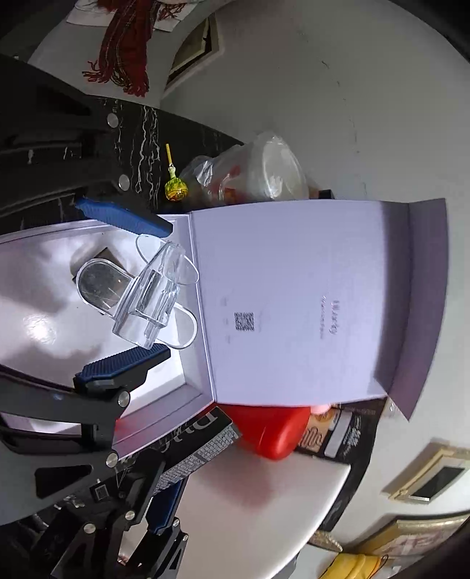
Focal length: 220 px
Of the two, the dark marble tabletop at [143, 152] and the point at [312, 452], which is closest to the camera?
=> The dark marble tabletop at [143, 152].
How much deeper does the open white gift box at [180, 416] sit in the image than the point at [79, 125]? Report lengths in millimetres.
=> 181 mm.
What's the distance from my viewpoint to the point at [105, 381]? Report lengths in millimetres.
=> 68 mm.
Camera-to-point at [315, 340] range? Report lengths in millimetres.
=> 206 mm.
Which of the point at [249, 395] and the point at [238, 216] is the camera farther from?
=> The point at [249, 395].
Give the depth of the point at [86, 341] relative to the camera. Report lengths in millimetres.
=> 190 mm.
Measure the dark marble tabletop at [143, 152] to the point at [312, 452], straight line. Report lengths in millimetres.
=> 481 mm.
